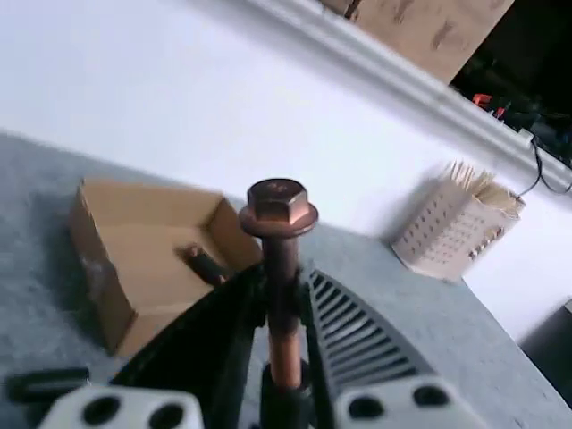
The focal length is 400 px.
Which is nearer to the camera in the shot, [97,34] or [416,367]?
[416,367]

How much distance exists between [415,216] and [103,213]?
527 millimetres

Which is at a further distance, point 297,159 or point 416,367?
point 297,159

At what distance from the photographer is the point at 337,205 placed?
25.59 inches

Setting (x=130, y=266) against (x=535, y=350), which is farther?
(x=535, y=350)

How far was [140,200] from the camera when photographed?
0.399 metres

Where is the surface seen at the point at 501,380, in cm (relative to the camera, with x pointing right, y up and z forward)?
(30.1, -23.1, 56.5)

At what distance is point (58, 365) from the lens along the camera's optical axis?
25.8 centimetres

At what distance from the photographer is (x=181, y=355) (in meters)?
0.092

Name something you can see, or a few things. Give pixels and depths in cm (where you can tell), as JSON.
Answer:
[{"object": "pale ledge", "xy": [384, 67], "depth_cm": 49.4}, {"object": "black cable", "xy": [540, 165]}, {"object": "brown carton", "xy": [420, 22], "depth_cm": 46.7}, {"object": "pale holder", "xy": [450, 223], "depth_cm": 65.2}]

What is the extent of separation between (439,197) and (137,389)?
26.11 inches

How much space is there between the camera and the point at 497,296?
929 millimetres

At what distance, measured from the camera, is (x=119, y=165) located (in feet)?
1.585

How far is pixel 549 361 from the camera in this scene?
3.536 feet

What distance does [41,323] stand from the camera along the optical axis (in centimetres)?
27.4

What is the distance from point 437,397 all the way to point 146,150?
0.470m

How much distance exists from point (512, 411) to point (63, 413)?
1.935ft

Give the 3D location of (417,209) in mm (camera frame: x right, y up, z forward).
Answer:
(235, 10, 720)
